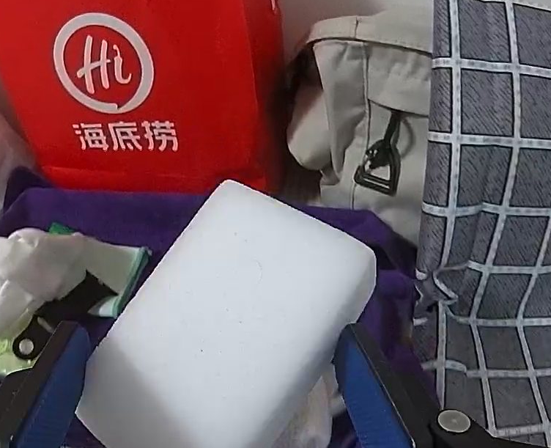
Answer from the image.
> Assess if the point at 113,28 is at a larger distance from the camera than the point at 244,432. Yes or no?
yes
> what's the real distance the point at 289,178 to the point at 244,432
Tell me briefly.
Straight line: 33.1 centimeters.
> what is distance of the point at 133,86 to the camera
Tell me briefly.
Estimated at 31.3 centimeters.
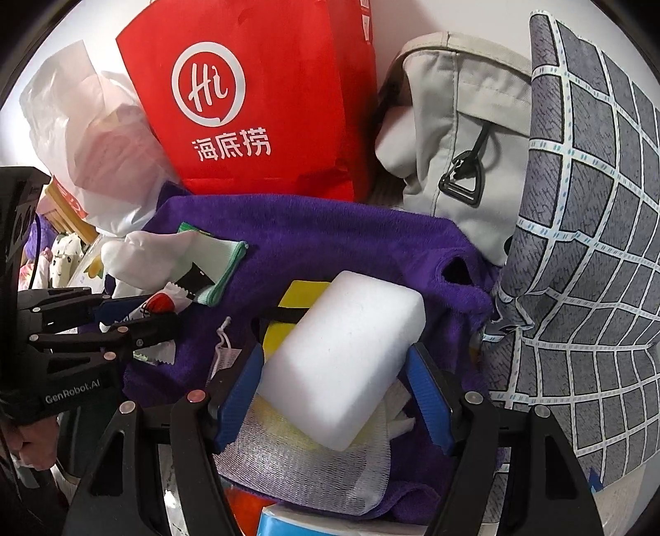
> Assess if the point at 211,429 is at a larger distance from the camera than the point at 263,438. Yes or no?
no
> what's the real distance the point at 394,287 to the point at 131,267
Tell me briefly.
Straight line: 19.2 centimeters.
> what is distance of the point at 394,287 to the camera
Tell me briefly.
Estimated at 11.3 centimeters.
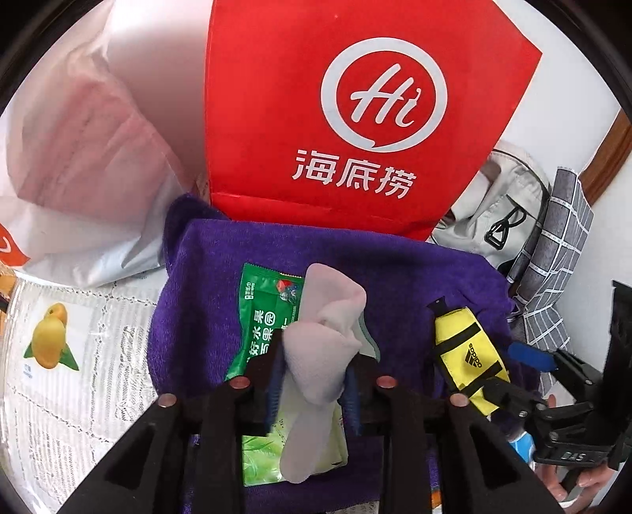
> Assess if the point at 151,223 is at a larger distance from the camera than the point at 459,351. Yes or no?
no
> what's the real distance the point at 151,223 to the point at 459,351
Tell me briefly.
Straight line: 28.0 centimeters.
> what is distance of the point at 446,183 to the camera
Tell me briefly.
Estimated at 17.7 centimeters.
